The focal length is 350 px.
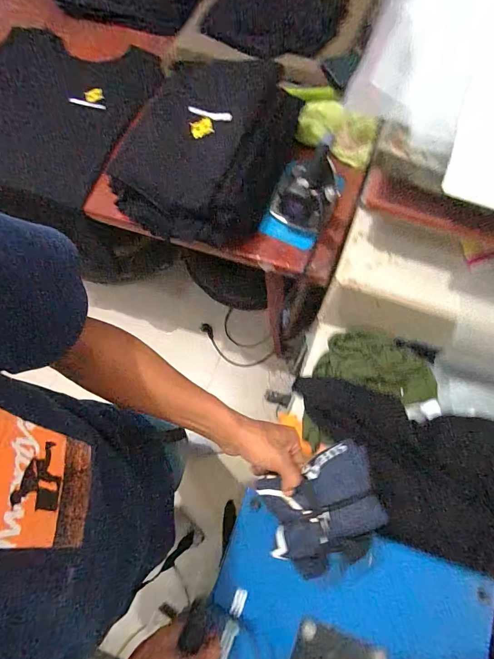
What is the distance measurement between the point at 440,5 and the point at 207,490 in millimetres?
1368

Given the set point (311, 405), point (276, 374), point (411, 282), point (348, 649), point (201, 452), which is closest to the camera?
point (348, 649)

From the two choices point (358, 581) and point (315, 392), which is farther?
point (315, 392)

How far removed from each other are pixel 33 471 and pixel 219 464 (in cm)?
111.6

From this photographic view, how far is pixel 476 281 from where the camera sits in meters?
0.680

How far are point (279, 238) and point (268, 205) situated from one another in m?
0.074

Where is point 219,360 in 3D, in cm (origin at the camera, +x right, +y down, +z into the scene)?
(-11.3, 13.0, 144.1)

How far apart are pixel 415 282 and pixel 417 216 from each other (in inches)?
5.16

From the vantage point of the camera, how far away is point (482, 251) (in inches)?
25.22

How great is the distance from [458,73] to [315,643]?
35.11 inches

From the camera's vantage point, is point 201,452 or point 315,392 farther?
point 201,452

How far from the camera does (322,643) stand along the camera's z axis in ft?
1.573

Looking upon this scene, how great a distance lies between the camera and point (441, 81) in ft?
1.850

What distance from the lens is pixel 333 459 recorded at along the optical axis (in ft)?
1.491

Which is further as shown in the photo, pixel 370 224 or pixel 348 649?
pixel 370 224

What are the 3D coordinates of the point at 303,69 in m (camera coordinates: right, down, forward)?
(0.128, -0.588, 0.801)

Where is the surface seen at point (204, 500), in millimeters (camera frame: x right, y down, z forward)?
(-155, 629, 1255)

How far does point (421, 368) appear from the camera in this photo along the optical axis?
2.427 ft

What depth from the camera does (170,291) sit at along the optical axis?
146.9 centimetres

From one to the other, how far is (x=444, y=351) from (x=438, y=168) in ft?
1.269

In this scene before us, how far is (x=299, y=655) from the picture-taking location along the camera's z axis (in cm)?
46.9

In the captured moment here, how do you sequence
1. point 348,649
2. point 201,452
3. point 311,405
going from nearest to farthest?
point 348,649, point 311,405, point 201,452

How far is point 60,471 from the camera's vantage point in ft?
0.880
